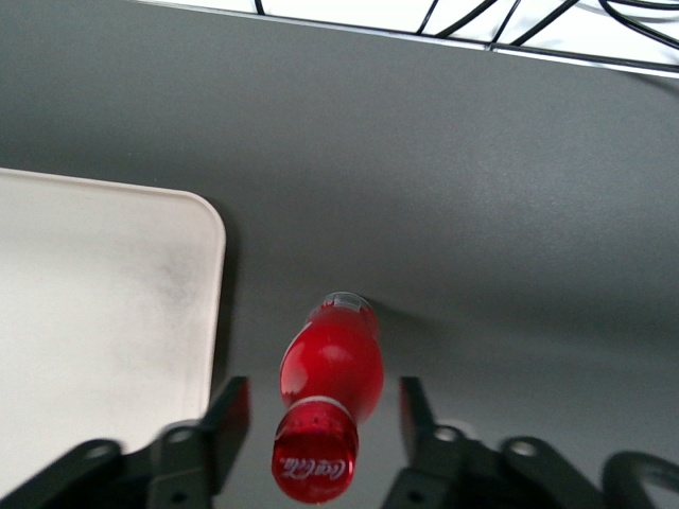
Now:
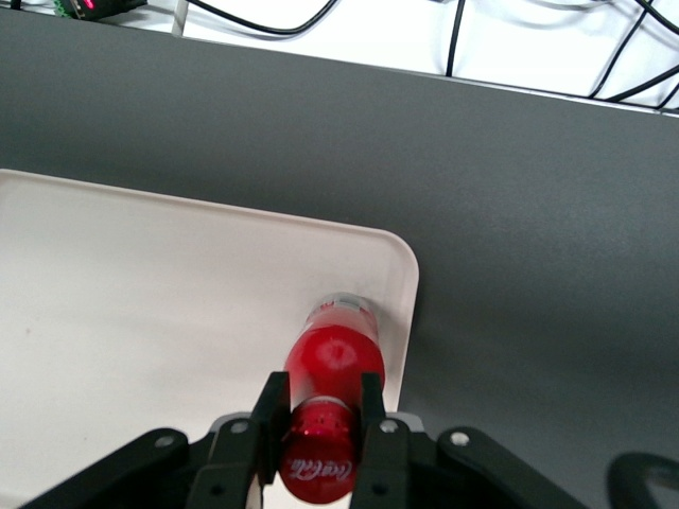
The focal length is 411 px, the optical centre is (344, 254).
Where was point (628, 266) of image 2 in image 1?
[451, 220]
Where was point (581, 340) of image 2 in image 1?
[402, 300]
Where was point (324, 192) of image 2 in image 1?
[126, 152]
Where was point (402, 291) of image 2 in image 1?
[214, 255]
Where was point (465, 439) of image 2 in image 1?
on the gripper
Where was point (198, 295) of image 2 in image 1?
[4, 268]
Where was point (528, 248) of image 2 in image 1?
[346, 205]
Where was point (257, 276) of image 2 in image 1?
[64, 245]
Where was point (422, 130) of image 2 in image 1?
[228, 78]
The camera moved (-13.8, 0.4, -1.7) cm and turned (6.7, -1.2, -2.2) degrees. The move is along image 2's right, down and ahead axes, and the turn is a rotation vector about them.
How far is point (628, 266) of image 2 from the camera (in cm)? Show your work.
Match in image 1: (451, 220)
Lens distortion: small
With the camera's turn undone = (451, 220) rotated by (-6.7, 1.2, 2.2) degrees = (460, 272)
Shift in x = 460 - 628 = -168 px
Pixels from centre = 460 - 344 = 116 px
Depth = (focal length × move right - pixels from centre × move ahead) / shift = (411 × (-13.8) - 116 × (-1.7)) / (-168) = (-5671.8 - (-197.2)) / (-168) = -5474.6 / (-168) = 32.6 cm
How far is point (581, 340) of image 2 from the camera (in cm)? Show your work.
Match in image 1: (402, 300)
Lens distortion: small
With the camera's turn undone = (402, 300) rotated by (-6.7, 1.2, 2.2) degrees = (409, 352)
Shift in x = 409 - 581 = -172 px
Pixels from centre = 409 - 344 = 65 px
Depth = (focal length × move right - pixels from centre × move ahead) / shift = (411 × (-13.8) - 65 × (-1.7)) / (-172) = (-5671.8 - (-110.5)) / (-172) = -5561.3 / (-172) = 32.3 cm
